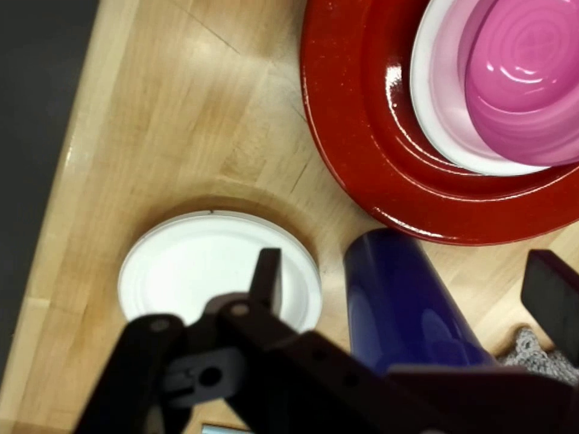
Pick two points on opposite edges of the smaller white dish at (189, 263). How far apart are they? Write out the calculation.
Real size: about 14.0 cm
Opposite edges: (124, 262), (318, 275)
Apparent size = sqrt((318 - 124)^2 + (275 - 262)^2) = 194 px
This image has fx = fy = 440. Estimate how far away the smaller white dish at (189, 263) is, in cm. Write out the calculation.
Depth = focal length * real size / apparent size = 440 * 14.0 / 194 = 31.8 cm
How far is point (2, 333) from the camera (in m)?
1.562
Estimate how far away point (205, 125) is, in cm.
28.6
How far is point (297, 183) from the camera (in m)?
0.313
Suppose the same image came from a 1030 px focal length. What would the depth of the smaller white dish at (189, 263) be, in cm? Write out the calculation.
Depth = focal length * real size / apparent size = 1030 * 14.0 / 194 = 74.3 cm
